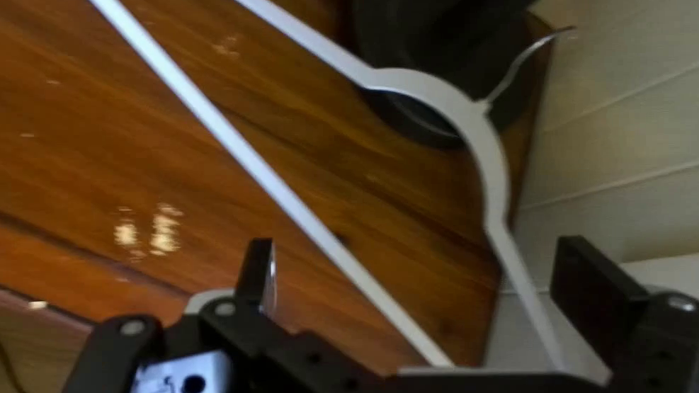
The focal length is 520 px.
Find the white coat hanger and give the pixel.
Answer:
[472, 126]

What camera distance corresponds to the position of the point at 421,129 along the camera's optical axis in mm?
368

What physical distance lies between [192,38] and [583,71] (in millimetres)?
353

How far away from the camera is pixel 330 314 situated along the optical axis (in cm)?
32.7

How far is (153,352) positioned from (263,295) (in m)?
0.032

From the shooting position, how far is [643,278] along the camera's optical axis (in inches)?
13.70

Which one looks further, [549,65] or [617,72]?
[549,65]

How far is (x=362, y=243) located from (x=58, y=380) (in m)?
0.570

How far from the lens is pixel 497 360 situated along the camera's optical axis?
0.374 m

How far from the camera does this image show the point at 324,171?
1.145ft

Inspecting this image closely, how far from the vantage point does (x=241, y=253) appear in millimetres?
311

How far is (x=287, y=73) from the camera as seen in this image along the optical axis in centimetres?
35.2

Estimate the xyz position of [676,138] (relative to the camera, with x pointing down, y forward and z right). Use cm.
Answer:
(-4.1, 37.9, 22.9)

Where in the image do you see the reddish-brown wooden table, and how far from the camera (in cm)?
(19,94), 27.3 cm

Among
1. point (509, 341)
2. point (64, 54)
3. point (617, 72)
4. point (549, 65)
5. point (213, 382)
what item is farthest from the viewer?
point (549, 65)

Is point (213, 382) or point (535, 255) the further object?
point (535, 255)

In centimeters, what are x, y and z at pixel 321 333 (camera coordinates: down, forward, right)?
(8.5, 32.1, -1.8)

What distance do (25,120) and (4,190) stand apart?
1.56 inches

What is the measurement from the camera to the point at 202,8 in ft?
1.094

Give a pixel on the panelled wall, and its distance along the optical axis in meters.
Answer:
[663, 129], 0.390 meters
